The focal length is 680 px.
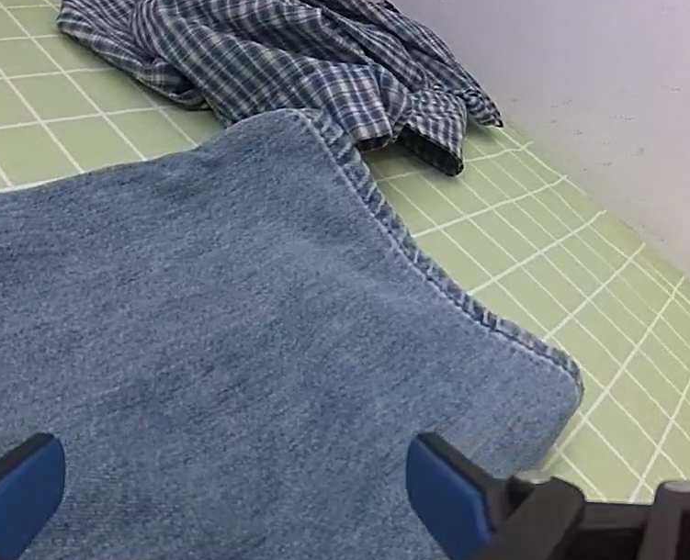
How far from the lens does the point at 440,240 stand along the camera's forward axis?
1.346 feet

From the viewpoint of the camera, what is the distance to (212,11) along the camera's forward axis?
350 mm

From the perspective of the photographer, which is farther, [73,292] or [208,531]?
[73,292]

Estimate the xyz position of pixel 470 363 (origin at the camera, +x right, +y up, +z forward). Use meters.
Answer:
(0.052, -0.034, 0.279)

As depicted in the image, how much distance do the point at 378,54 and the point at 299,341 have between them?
0.333 m

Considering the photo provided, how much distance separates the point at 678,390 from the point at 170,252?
342 millimetres

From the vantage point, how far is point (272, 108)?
346 mm

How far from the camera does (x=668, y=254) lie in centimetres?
57.3

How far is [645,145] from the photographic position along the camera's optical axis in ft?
1.835

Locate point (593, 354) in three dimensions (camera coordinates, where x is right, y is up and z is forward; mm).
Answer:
(151, -44, 398)

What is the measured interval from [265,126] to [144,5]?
122 mm

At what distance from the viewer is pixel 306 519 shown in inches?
8.08

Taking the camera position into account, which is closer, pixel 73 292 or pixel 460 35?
pixel 73 292

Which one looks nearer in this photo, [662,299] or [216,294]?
[216,294]

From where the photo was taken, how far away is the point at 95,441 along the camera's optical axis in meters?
0.194

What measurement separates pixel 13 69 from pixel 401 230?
230mm

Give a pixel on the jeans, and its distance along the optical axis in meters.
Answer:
[42, 334], 0.214 meters

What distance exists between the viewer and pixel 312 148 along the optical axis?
0.325 meters
